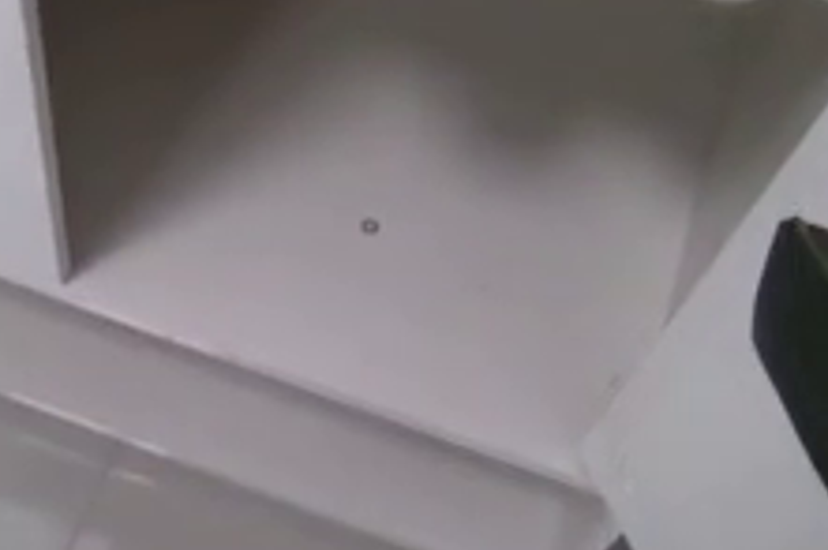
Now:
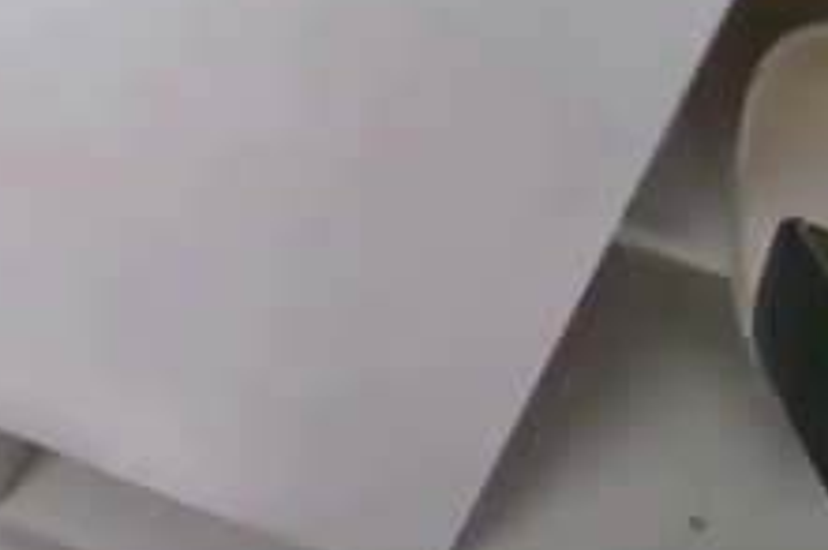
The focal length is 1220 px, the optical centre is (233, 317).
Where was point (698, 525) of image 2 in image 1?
[371, 232]
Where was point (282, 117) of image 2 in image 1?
out of view
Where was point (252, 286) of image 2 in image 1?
out of view
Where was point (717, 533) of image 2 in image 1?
[391, 240]
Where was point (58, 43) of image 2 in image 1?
out of view
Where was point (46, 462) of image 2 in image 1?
out of view
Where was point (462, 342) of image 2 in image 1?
out of view
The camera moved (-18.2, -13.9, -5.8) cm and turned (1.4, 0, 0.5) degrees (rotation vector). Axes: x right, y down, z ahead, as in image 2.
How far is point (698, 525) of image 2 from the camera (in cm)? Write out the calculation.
Same point in image 1: (371, 232)
Lens distortion: small
With the camera's turn undone = (371, 232) rotated by (-1.4, 0, -0.5) degrees = (370, 261)
Parallax in x = 370 − 698 = -328 px
Pixels from centre = 370 − 233 = 137 px
Depth = (focal length × move right − pixels from centre × move ahead) ÷ parallax = (1220 × (-18.2) − 137 × (-5.8)) ÷ (-328) = (-22204 − (-794.6)) ÷ (-328) = -21409.4 ÷ (-328) = 65.3 cm
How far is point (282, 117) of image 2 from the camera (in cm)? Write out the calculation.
Same point in image 1: out of view, so can't triangulate
Depth by eye ≈ 38.6 cm
